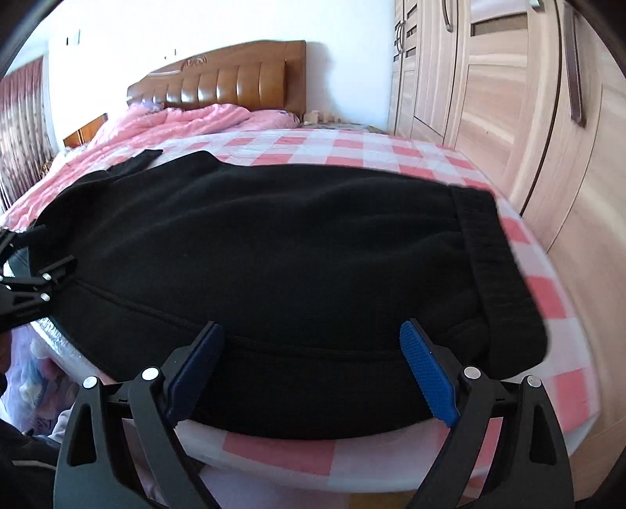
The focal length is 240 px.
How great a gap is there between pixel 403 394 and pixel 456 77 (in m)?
0.689

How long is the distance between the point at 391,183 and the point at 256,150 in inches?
10.90

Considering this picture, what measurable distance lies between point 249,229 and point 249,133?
417mm

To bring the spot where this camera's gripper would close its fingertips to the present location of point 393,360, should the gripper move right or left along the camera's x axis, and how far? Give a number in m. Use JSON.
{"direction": "right", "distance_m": 0.040}

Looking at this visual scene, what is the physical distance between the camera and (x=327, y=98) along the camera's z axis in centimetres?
146.6

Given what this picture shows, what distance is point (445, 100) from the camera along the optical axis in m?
0.497

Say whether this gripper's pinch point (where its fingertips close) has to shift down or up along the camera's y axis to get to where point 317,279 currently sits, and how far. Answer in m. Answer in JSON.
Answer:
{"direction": "up", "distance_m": 0.025}

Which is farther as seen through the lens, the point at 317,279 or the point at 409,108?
the point at 409,108

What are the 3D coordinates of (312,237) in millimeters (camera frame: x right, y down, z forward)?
(-2, -16, 173)

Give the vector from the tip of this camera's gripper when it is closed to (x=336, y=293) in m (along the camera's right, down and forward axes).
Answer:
(0.011, -0.017, 0.010)

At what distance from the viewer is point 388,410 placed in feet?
0.327

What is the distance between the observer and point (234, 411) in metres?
0.100

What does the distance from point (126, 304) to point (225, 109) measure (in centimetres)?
145.8

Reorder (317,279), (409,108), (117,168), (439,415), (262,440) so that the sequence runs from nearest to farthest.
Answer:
(439,415)
(262,440)
(317,279)
(117,168)
(409,108)

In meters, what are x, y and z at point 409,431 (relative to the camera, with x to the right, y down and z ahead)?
(0.050, 0.092, 0.098)

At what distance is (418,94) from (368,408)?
105.5 centimetres

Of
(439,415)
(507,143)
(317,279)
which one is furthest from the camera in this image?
(507,143)

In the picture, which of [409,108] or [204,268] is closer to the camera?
[204,268]

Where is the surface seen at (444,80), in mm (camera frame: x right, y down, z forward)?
(375, -522, 480)

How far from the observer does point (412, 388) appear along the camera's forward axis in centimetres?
10.4

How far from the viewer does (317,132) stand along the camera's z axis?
1.548 ft

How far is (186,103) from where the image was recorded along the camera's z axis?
1408mm

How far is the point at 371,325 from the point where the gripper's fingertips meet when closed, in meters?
0.030

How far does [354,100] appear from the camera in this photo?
1445 mm

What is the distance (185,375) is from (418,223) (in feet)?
0.570

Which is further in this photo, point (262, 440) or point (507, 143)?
point (507, 143)

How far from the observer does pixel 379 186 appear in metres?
0.199
